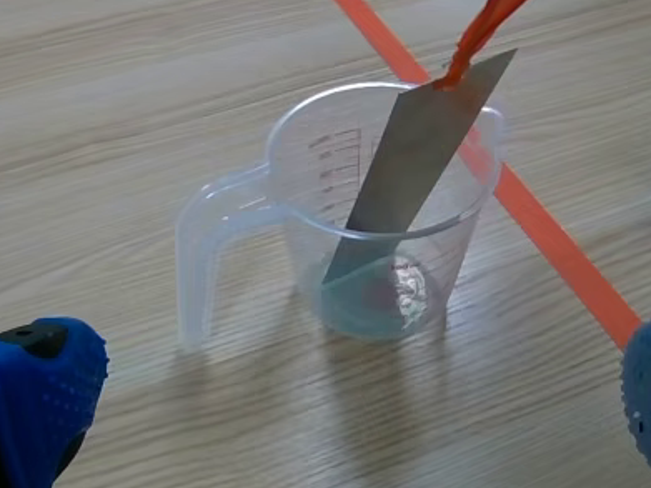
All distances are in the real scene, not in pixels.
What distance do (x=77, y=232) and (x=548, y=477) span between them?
263 mm

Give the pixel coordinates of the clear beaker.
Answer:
(295,215)

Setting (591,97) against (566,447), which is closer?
(566,447)

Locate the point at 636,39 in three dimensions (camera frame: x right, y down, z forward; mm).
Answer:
(214, -140, 469)

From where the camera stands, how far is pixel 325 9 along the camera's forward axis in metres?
0.49

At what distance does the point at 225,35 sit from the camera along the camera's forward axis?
468 mm

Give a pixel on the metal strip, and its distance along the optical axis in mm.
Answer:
(415, 155), 251 mm

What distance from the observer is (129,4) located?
49.4cm

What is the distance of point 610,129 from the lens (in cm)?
40.6

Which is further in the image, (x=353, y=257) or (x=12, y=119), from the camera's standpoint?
(x=12, y=119)

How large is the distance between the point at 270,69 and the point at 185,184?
0.12 meters

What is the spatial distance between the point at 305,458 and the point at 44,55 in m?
0.34

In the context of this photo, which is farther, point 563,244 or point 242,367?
point 563,244

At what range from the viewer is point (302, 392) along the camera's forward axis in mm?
289

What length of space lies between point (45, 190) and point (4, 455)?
1.029 ft

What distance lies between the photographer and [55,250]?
0.34 metres

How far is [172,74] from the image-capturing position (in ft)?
1.45

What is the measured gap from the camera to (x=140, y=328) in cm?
31.0

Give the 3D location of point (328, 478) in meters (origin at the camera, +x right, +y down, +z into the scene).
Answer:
(0.001, 0.097, 0.262)
